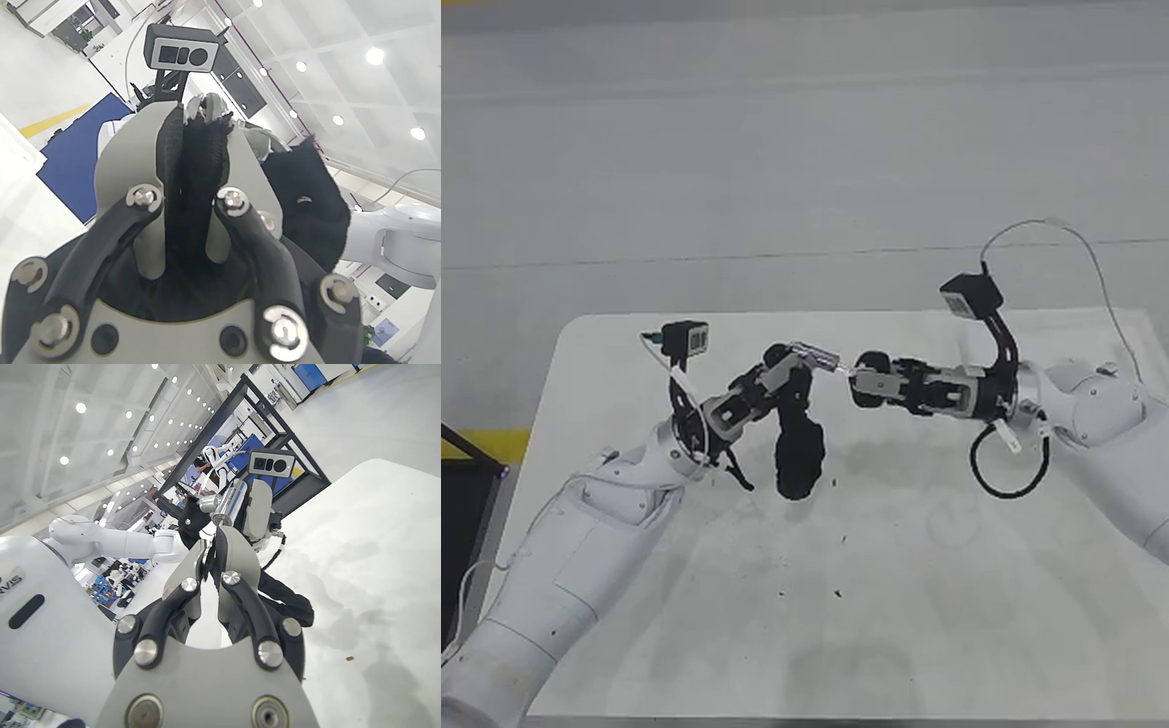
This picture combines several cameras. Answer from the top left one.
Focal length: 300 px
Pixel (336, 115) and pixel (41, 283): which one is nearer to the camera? pixel (41, 283)
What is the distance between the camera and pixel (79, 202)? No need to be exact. 1.3m
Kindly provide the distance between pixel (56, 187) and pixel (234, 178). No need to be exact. 1.4m
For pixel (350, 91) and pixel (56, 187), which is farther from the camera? pixel (350, 91)
